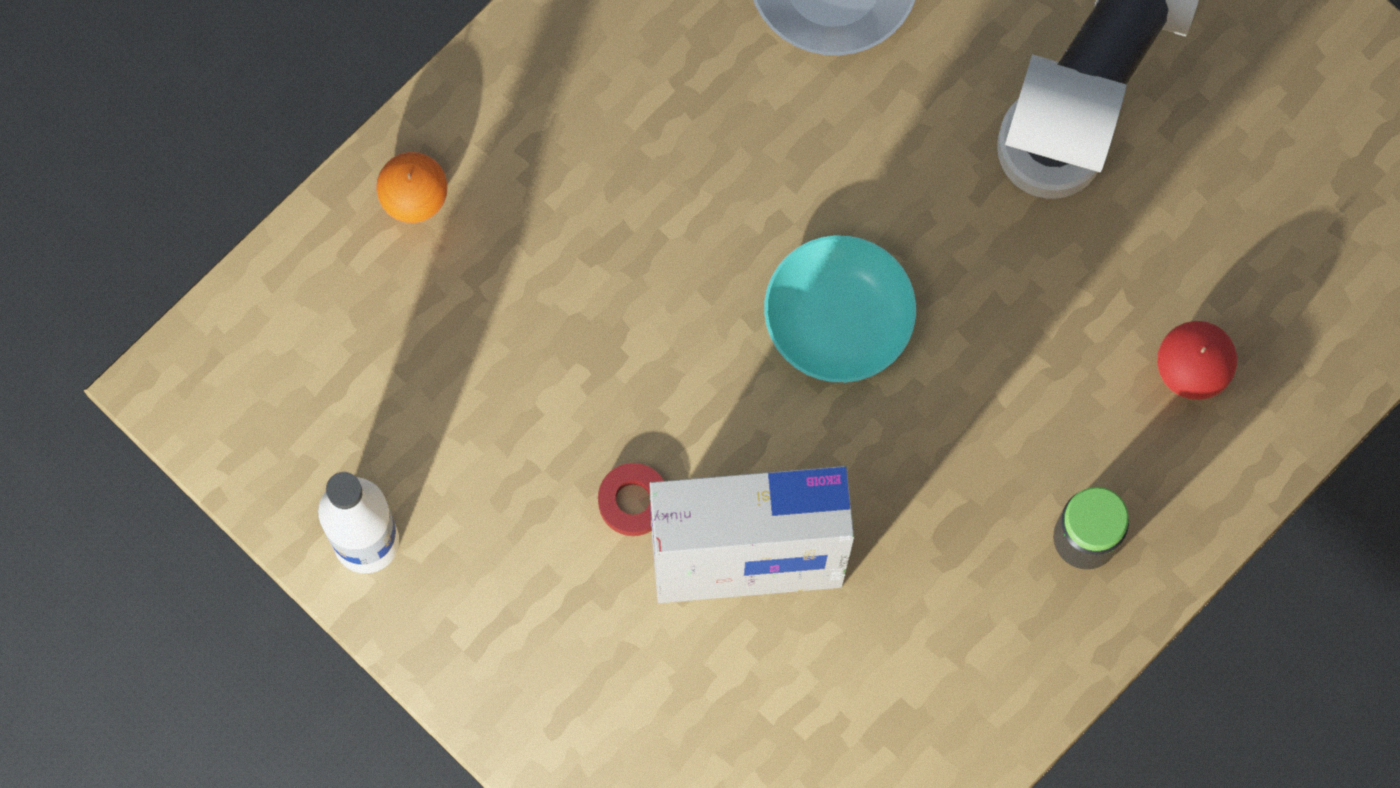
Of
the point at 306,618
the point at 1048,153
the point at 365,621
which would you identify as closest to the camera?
the point at 1048,153

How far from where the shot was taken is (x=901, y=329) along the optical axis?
3.316m

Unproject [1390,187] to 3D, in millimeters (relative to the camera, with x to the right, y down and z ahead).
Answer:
(646, -193, 3369)

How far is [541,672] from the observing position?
3.259 metres

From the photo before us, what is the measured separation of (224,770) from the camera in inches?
153.91

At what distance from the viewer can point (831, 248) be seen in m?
3.332

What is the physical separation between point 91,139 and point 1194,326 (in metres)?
1.407

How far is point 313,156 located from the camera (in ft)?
13.355

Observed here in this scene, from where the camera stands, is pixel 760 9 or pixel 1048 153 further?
pixel 760 9

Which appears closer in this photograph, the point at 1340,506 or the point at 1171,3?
the point at 1171,3

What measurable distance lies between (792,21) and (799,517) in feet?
1.877

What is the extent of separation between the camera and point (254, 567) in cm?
396.1

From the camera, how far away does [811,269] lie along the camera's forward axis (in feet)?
10.949

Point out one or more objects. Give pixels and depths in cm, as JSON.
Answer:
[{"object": "jar", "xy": [1091, 528], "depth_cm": 319.3}]

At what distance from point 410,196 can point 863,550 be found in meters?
0.526

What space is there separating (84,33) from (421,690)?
1175mm

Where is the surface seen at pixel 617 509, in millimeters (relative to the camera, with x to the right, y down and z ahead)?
(-75, 105, 3275)

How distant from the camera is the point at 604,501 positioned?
10.749 feet
